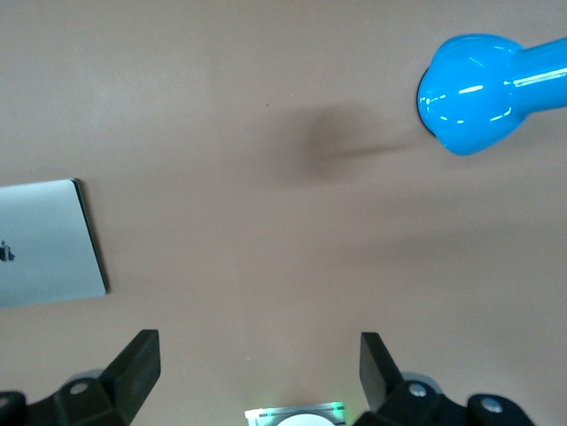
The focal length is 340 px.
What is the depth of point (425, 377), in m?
0.680
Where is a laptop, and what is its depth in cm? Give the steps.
Pixel: (50, 262)
Edges: (40, 183), (54, 301)
Span in the image = sqrt((54 - 40)^2 + (301 - 183)^2) = 119 px
Real span ≈ 21.4 cm
Depth = focal length * real span / span in the image = 340 * 21.4 / 119 = 61.1 cm
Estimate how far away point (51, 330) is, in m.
0.634
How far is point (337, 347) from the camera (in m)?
0.659
